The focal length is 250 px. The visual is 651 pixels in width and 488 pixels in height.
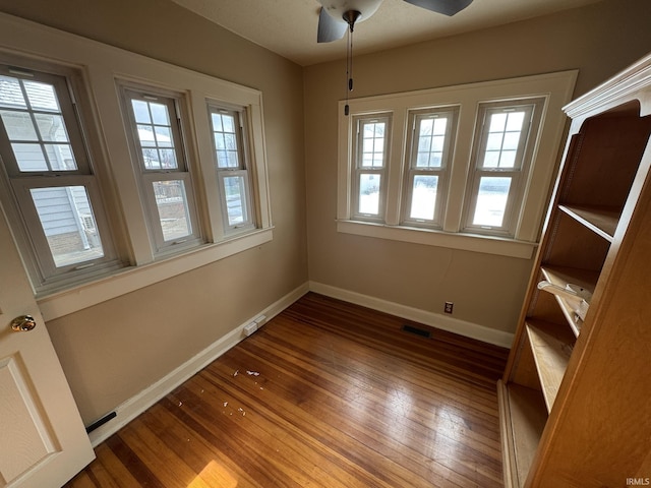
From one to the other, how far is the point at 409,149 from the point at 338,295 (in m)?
1.83

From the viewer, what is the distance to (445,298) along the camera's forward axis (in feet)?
8.18

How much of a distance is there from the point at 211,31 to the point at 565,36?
2.39m

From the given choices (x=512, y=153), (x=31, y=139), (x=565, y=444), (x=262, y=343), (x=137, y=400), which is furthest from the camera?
(x=262, y=343)

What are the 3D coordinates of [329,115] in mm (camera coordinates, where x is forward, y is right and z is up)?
(2625, 37, 1340)

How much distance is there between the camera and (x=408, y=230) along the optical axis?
248 cm

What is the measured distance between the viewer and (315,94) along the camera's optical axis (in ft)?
8.69

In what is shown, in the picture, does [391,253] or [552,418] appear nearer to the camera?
[552,418]

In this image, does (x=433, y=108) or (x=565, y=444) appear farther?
(x=433, y=108)

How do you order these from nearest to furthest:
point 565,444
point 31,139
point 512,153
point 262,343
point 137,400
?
point 565,444, point 31,139, point 137,400, point 512,153, point 262,343

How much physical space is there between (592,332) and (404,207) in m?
1.84

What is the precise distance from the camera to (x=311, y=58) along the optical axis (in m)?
2.43

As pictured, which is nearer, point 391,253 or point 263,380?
point 263,380

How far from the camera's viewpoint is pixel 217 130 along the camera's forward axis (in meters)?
2.03

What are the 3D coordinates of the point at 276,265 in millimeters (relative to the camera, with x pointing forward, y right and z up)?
(2785, -545, -242)

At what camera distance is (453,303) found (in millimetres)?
2465

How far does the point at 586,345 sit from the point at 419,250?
5.48ft

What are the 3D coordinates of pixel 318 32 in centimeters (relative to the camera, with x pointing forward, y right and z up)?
(140, -4, 117)

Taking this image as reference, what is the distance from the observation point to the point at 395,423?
1.64 m

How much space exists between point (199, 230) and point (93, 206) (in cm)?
67

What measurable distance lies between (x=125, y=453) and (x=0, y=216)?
1424 millimetres

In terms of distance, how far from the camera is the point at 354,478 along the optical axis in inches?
53.2

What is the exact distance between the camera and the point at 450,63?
2.01 m
